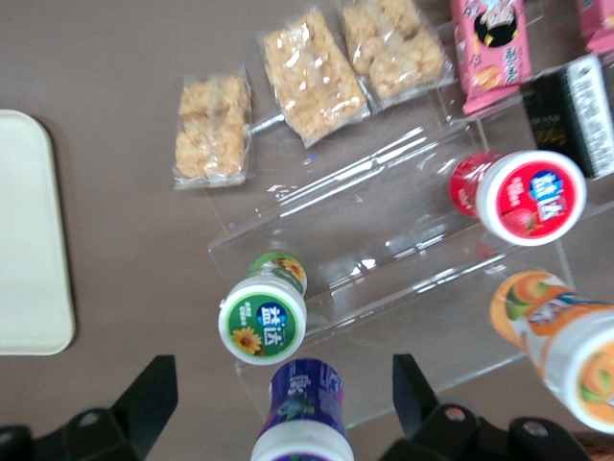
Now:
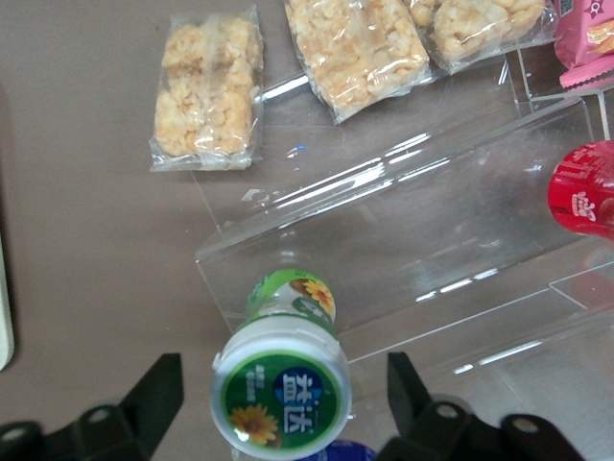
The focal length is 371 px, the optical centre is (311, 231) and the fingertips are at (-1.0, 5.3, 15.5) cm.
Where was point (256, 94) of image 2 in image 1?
[247, 129]
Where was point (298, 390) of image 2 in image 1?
[271, 317]
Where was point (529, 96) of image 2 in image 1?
[448, 119]
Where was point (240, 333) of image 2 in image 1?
[236, 286]
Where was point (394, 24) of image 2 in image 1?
[340, 76]
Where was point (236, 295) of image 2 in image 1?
[237, 273]
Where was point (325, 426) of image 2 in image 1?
[290, 341]
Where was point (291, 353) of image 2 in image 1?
[266, 294]
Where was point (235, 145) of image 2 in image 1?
[232, 168]
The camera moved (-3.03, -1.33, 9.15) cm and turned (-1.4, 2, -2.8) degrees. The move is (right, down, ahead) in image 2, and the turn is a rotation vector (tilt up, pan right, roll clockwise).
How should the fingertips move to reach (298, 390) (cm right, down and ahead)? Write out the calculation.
Match in image 1: (271, 317)
Lens distortion: small
Corrected for the turn = (271, 317) rotated by (1.4, -2, 2.8) degrees = (254, 306)
Disparity in y = 306 − 390 = -84 px
Pixels from centre = 306 − 231 = 75 px
Depth = (focal length × move down − pixels from centre × move ahead) / disparity = (371 × (-1.33) − 75 × 9.15) / (-84) = (-493.43 − 686.25) / (-84) = -1179.68 / (-84) = 14.0 cm
Right of the camera = (x − centre x) × depth / focal length = (298 − 311) × 14.0 / 371 = -0.5 cm
Down from the camera = (y − centre y) × depth / focal length = (390 − 231) × 14.0 / 371 = 6.0 cm
Offset = (right, down, depth) − fingertips = (-0.5, 6.0, 14.0) − (-1.0, 5.3, 15.5) = (0.5, 0.7, -1.5) cm
Between the fingers? yes
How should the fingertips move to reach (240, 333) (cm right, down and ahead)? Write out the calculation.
Match in image 1: (236, 286)
Lens distortion: small
Corrected for the turn = (236, 286) rotated by (1.4, -2, 2.8) degrees = (220, 273)
Disparity in y = 273 − 333 = -60 px
Pixels from centre = 273 − 231 = 42 px
Depth = (focal length × move down − pixels from centre × move ahead) / disparity = (371 × (-1.33) − 42 × 9.15) / (-60) = (-493.43 − 384.3) / (-60) = -877.73 / (-60) = 14.6 cm
Right of the camera = (x − centre x) × depth / focal length = (240 − 311) × 14.6 / 371 = -2.8 cm
Down from the camera = (y − centre y) × depth / focal length = (333 − 231) × 14.6 / 371 = 4.0 cm
Offset = (right, down, depth) − fingertips = (-2.8, 4.0, 14.6) − (-1.0, 5.3, 15.5) = (-1.8, -1.3, -0.9) cm
Between the fingers? maybe
